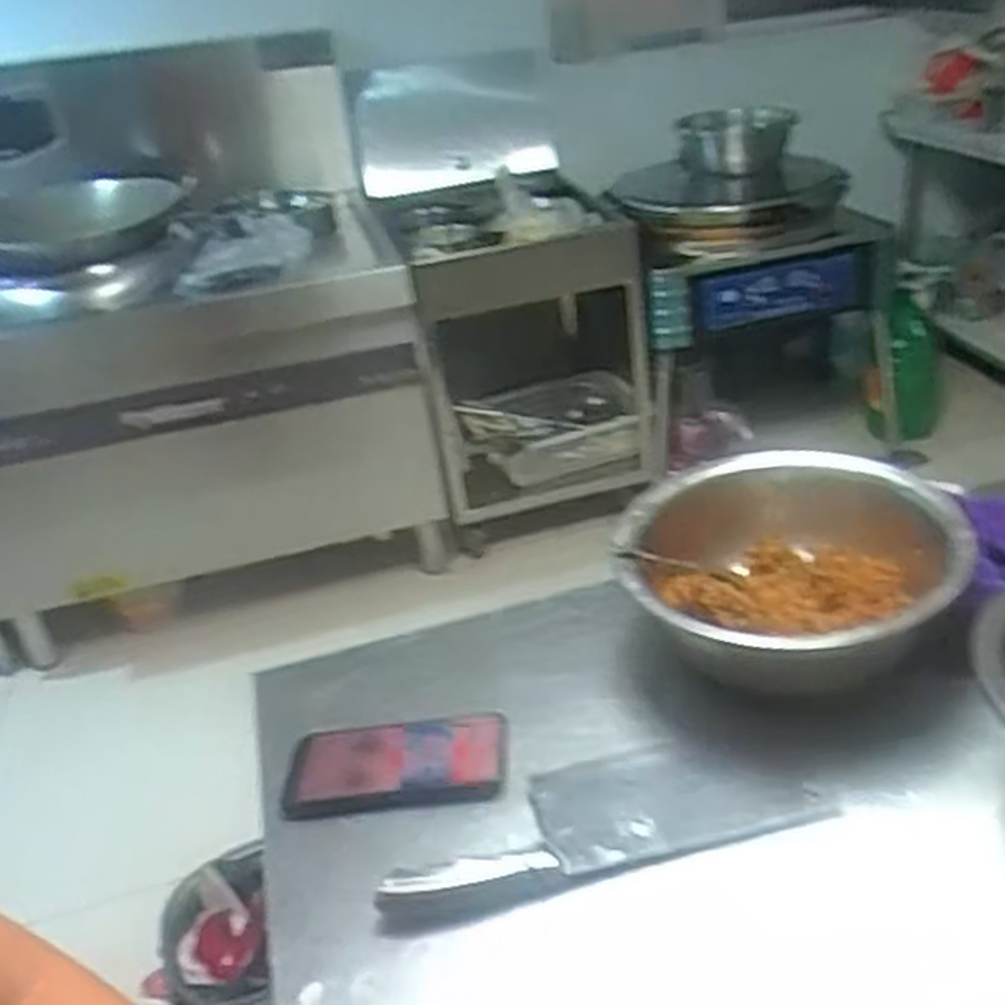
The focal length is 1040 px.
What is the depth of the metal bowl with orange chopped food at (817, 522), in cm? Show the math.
Edge pixels: (615, 565), (976, 563)
Actual span across the line of sight ≈ 30.8 cm
Span in pixels = sqrt((976 - 615)^2 + (565 - 563)^2) = 361 px
Depth = focal length * actual span / span in pixels = 1040 * 30.8 / 361 = 88.7 cm
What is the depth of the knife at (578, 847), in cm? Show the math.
Edge pixels: (379, 914), (827, 794)
Actual span across the line of sight ≈ 32.6 cm
Span in pixels = sqrt((827 - 379)^2 + (914 - 794)^2) = 464 px
Depth = focal length * actual span / span in pixels = 1040 * 32.6 / 464 = 73.1 cm
